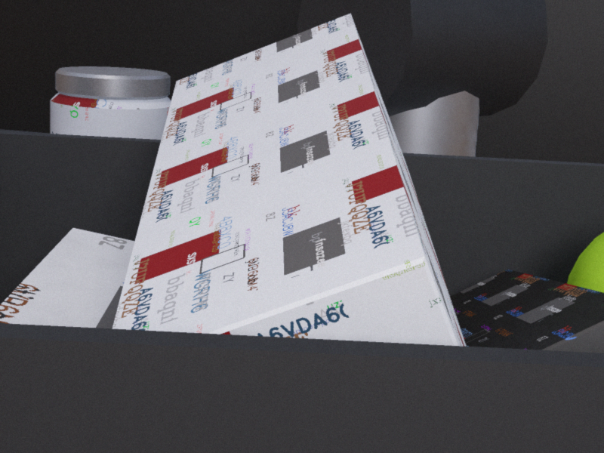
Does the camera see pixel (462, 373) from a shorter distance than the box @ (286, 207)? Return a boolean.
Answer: true
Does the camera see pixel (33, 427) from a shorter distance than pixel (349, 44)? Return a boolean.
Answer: true
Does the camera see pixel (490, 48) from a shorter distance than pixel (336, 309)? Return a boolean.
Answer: false
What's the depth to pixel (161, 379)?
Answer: Approximately 185 millimetres.
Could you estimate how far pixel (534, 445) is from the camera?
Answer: I'd say 189 millimetres.
